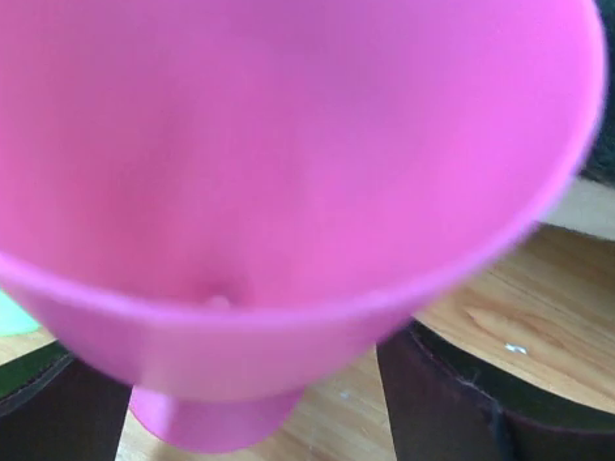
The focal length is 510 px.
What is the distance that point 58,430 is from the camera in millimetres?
92

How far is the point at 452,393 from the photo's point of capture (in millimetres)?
87

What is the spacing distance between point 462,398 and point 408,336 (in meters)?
0.037

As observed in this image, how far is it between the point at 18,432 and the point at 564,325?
8.93 inches

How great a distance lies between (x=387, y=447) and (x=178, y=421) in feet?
0.263

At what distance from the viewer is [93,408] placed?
0.109 metres

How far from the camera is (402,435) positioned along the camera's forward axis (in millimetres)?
121

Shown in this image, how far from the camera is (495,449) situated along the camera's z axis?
0.071 metres

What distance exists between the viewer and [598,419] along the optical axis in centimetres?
7.1

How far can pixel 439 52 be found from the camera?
0.072 meters

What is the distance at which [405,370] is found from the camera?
0.120m

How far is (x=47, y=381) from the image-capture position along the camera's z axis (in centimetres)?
8.7

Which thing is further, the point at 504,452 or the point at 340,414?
the point at 340,414

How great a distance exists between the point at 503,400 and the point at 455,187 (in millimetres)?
37

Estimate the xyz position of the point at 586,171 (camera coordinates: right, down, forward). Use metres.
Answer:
(0.072, -0.015, 0.136)

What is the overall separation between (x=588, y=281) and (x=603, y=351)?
3.5 cm

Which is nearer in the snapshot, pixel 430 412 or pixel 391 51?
pixel 391 51

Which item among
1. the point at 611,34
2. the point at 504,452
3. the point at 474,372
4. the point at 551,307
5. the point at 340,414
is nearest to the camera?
the point at 504,452

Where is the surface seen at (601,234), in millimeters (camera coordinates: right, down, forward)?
(107, 2, 190)

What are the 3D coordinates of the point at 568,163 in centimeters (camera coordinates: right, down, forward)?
(2.5, -0.6, 5.0)

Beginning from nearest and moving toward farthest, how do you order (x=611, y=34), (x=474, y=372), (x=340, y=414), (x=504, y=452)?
(x=504, y=452), (x=474, y=372), (x=611, y=34), (x=340, y=414)

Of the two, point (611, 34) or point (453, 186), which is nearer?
point (453, 186)
